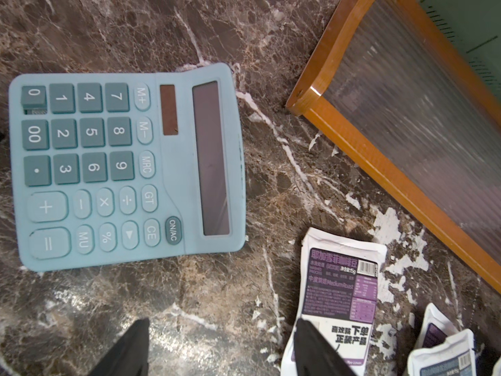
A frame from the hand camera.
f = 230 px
Query: the calculator at (x=122, y=166) how wide
Result: It's about 5.6 in across.
Query: How far does the calculator at (x=122, y=166) lie from the point of view of this shot?
Result: Roughly 5.8 in from the viewpoint.
